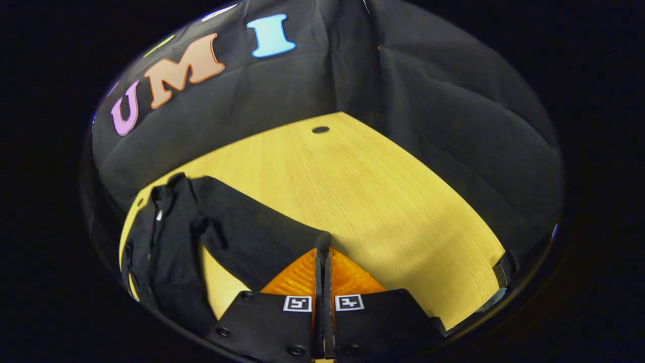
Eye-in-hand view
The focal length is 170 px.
Q: For the log: distance between the point at (300, 186) and the garment at pixel (227, 237) (mm)? Number only.
A: 169
Q: For the log: distance between the point at (276, 94) and the point at (184, 197) (mm)? Number only.
A: 533
Q: For the log: distance between the point at (454, 241) and the point at (244, 281) (mm)? Number only.
A: 304
Q: For the log: distance between the point at (216, 110) and the point at (199, 174) (mm)? Number only.
A: 311
Q: Of the garment at pixel (227, 237) and the point at (244, 281), which sits deeper in the scene?
A: garment at pixel (227, 237)
Q: Give me the range from the camera to the point at (184, 197). Answer in mm. Number only.
A: 317
Q: From where this photo was taken, how far away is the point at (199, 174) (mm)? Number only.
A: 436
Q: Which has the lower depth value, the point at (300, 186) or the point at (276, 94)?
A: point at (300, 186)
